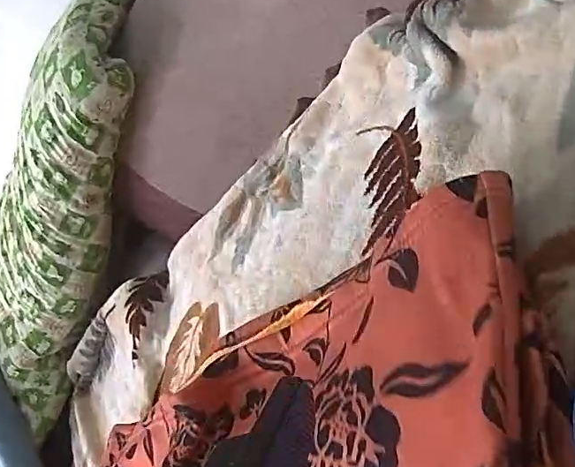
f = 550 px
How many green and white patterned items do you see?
Just one

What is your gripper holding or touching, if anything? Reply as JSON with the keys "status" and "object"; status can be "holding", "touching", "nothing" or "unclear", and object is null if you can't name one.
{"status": "unclear", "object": null}

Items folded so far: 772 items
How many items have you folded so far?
772 items

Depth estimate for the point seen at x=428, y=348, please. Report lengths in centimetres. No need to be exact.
20 centimeters.

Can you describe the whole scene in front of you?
I see a pile of soft fabrics close up, with a coral-orange cloth with dark floral and leaf prints lying over a cream, plush-looking cloth with brown leaf designs. A plain mauve surface is behind them, and a gathered green and white patterned item is at the left.

